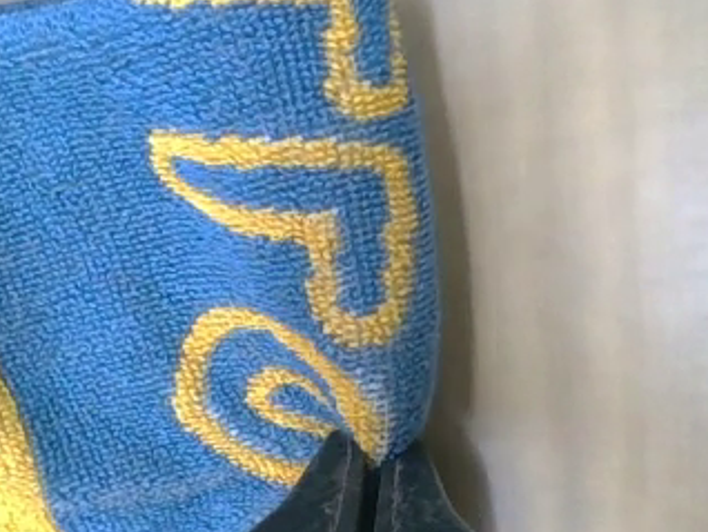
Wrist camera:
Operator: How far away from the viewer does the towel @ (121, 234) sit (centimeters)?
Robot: 14.8 centimeters
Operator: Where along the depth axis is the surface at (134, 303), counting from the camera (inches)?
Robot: 6.0 inches
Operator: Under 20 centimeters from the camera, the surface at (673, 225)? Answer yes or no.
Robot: yes
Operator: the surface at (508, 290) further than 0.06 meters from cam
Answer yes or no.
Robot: yes
